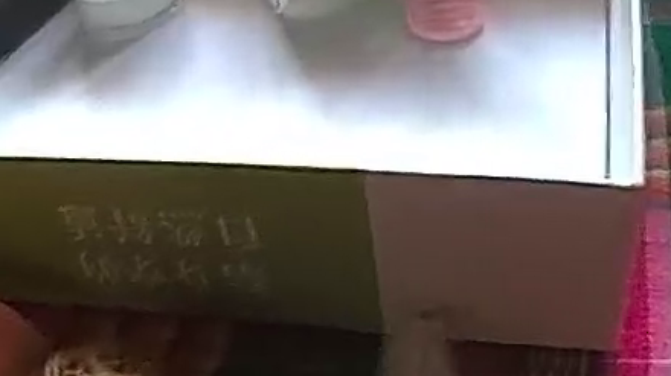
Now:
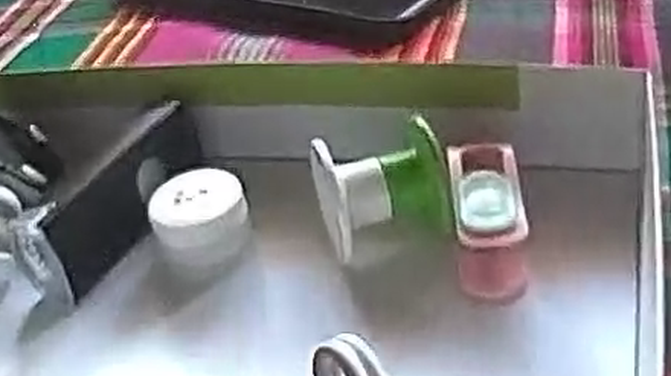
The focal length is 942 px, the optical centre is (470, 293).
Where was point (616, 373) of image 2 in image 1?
[586, 97]
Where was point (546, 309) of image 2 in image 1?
[505, 49]
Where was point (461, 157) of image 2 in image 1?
out of view
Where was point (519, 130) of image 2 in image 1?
out of view
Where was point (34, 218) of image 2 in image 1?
out of view
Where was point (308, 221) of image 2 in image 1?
out of view
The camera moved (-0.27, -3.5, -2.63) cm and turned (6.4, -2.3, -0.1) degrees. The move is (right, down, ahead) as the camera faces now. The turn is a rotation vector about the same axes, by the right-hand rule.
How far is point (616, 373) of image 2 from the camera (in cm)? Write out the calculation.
Match in image 1: (586, 97)
Lens distortion: small
Without the rotation = (586, 97) rotated by (-6.4, 2.3, 0.1) degrees = (623, 204)
Shift in y = 204 - 373 = -169 px
Pixels from centre = 204 - 293 = -89 px
Depth = (focal length · move down - pixels from centre · move ahead) / shift = (942 · (-3.5) - (-89) · (-2.63)) / (-169) = (-3297 - 234.07) / (-169) = -3531.07 / (-169) = 20.9 cm
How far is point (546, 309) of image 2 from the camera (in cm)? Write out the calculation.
Match in image 1: (505, 49)
Lens distortion: small
Without the rotation = (505, 49) rotated by (-6.4, 2.3, 0.1) degrees = (542, 158)
Shift in y = 158 - 309 = -151 px
Pixels from centre = 158 - 293 = -135 px
Depth = (focal length · move down - pixels from centre · move ahead) / shift = (942 · (-3.5) - (-135) · (-2.63)) / (-151) = (-3297 - 355.05) / (-151) = -3652.05 / (-151) = 24.2 cm
